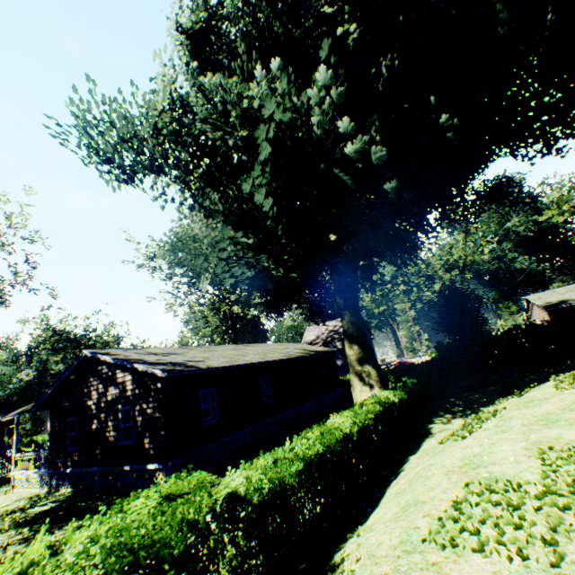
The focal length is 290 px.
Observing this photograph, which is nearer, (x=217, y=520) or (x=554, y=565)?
(x=554, y=565)

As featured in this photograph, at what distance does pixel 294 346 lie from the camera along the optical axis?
2872 cm

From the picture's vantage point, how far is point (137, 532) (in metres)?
3.63

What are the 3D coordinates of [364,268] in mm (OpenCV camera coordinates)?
(7623, -1917, 28531)

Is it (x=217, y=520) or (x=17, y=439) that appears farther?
(x=17, y=439)

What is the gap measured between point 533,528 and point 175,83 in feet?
49.5

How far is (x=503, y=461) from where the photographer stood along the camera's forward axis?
16.1 feet

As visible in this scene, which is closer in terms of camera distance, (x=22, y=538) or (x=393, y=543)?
(x=393, y=543)

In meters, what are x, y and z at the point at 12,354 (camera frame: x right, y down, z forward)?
(-63.34, 15.39, 66.12)

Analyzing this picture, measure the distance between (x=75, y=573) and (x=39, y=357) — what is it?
77997mm

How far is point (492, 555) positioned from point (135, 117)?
44.4 ft

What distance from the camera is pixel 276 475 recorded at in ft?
18.4

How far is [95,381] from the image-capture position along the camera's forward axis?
15.0m

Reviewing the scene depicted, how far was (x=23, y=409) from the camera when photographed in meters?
19.2

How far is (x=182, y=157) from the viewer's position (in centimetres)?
1355

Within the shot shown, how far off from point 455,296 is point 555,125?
15712 mm

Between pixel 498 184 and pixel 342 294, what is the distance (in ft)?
48.3

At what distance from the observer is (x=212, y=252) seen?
1636 centimetres

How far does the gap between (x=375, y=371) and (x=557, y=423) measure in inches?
439

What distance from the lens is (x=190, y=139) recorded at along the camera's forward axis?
10609mm

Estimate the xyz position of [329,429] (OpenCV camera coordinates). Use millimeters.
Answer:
(1251, 4237, 8609)

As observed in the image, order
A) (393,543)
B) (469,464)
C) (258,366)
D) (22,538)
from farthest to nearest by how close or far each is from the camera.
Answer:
(258,366), (22,538), (469,464), (393,543)

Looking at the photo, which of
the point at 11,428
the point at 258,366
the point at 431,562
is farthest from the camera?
the point at 11,428
